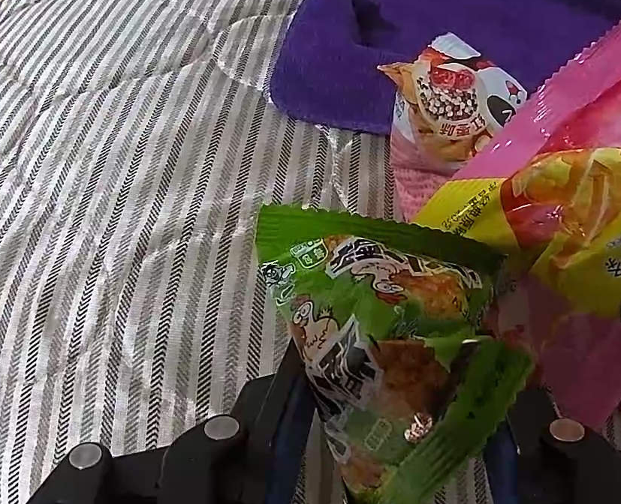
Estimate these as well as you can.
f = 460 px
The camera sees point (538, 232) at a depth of 10.5 centimeters.
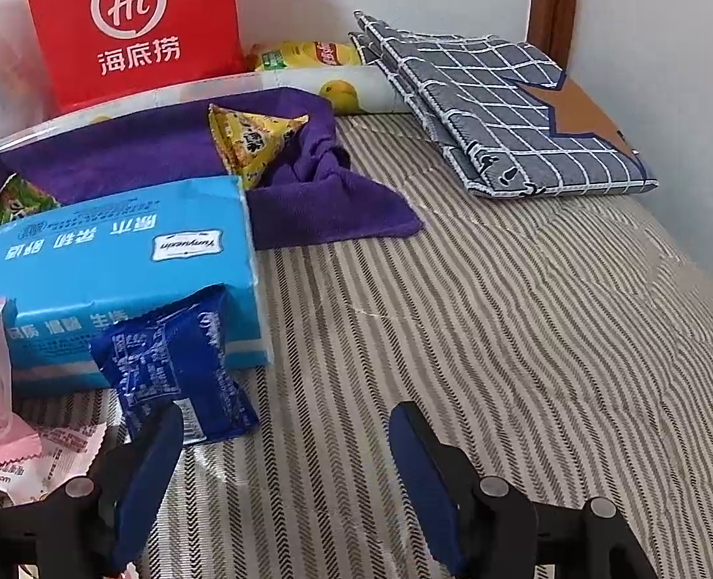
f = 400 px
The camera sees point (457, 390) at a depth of 17.5 centimeters.
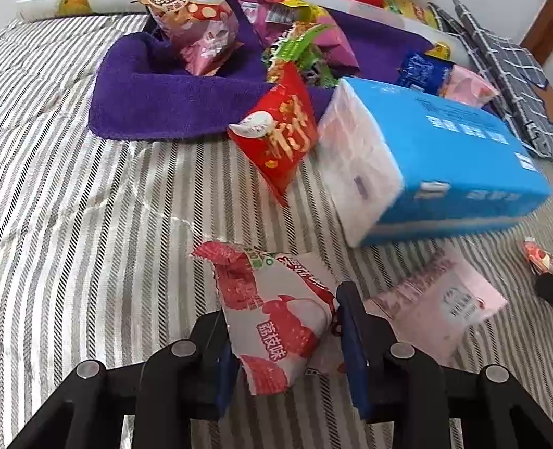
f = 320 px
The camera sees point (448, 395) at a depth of 6.1 centimeters.
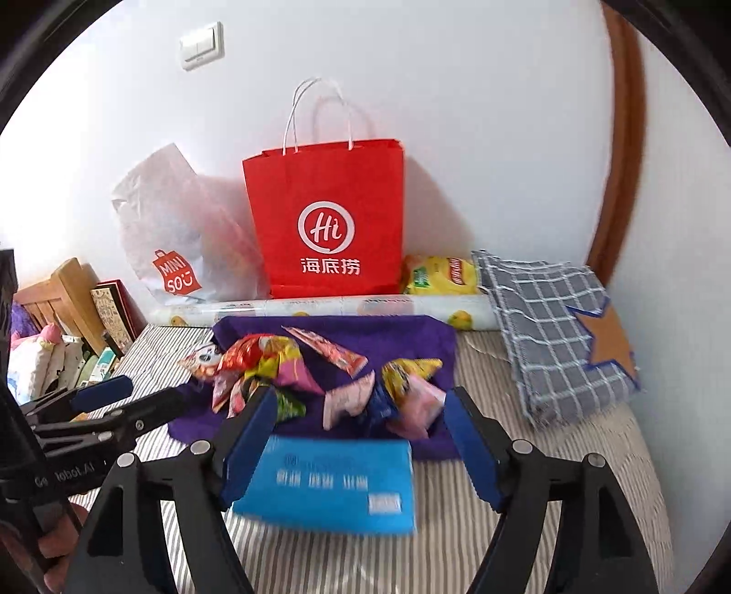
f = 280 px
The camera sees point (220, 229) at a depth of 41.8 centimeters.
